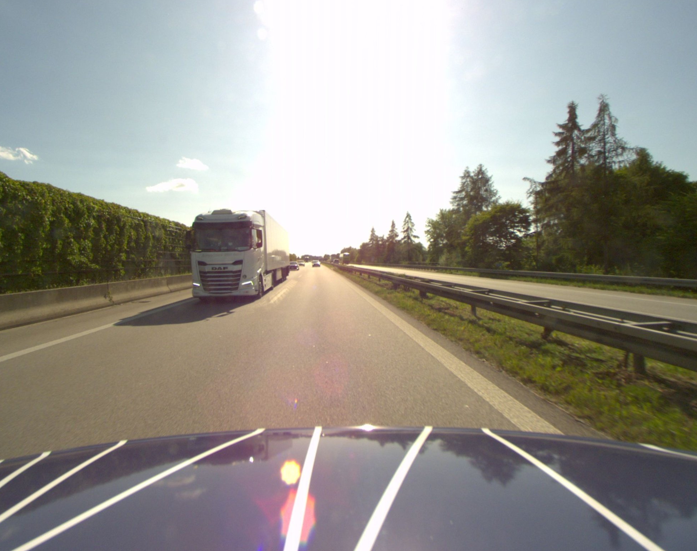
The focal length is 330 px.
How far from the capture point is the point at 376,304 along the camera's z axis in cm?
1294

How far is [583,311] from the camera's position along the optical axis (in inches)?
500

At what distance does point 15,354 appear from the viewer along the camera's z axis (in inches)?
232

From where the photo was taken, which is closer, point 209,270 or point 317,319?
point 317,319

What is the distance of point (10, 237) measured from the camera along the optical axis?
9.31 meters

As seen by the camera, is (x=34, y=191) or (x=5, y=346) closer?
(x=5, y=346)

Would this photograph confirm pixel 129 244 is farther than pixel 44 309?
Yes

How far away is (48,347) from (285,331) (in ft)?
16.7

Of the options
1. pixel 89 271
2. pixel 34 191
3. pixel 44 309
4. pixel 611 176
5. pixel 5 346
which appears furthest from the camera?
pixel 611 176

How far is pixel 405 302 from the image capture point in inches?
500

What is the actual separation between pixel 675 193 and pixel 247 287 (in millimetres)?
48869

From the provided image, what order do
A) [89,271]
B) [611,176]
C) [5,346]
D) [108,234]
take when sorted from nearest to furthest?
[5,346], [89,271], [108,234], [611,176]

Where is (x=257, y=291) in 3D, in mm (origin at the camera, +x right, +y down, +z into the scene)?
(-3738, 627, 12788)

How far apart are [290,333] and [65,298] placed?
26.8 feet

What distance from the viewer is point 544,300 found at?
53.8 feet

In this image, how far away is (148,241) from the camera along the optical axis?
1757 cm

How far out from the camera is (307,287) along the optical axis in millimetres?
19443

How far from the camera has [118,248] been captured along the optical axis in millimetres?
14772

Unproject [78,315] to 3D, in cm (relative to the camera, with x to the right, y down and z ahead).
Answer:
(-904, 135, 1009)

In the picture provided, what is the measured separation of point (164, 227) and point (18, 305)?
1248cm

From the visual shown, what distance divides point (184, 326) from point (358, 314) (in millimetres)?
5327

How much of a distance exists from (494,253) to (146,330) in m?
33.2

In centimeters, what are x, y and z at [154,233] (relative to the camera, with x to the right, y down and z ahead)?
(-1174, -251, 1840)
